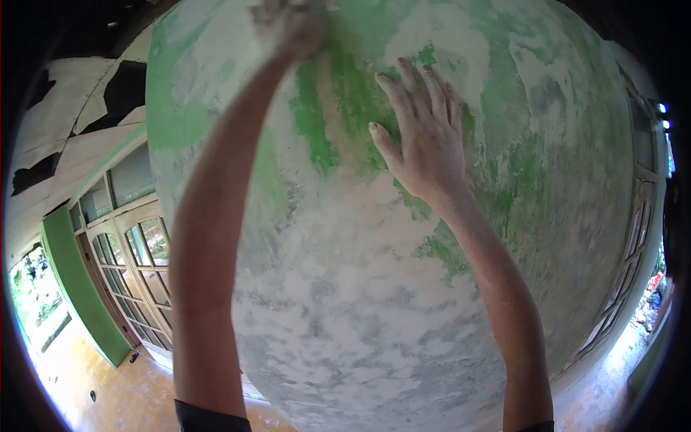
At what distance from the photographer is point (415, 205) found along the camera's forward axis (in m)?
0.280

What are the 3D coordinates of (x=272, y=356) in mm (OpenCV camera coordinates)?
(-159, 290, 414)

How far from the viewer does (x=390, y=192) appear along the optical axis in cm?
27.5

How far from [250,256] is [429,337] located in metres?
0.354

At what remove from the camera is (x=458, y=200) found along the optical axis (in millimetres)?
222

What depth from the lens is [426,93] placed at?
217 mm

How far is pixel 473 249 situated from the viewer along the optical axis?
21.6cm

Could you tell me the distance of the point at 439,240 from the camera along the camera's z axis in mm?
295

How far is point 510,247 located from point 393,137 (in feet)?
0.867

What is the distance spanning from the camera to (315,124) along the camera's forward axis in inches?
9.81

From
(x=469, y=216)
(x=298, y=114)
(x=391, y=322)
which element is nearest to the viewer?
(x=469, y=216)

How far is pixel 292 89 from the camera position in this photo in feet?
0.764

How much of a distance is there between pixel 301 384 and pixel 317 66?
65.1 centimetres

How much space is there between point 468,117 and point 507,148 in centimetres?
7.8

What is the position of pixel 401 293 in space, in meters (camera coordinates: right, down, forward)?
(0.091, 0.104, 0.328)

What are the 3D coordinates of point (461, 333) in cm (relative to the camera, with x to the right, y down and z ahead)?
(23.7, 21.3, 35.8)

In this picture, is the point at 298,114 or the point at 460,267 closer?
the point at 298,114

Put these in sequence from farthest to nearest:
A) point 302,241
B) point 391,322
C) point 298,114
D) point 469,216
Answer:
point 391,322, point 302,241, point 298,114, point 469,216

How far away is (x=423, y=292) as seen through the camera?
32.6 cm

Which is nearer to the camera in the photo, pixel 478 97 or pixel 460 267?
pixel 478 97

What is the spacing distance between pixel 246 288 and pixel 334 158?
0.260 metres

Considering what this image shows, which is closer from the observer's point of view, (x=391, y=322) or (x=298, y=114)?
(x=298, y=114)

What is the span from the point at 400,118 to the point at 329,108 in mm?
86
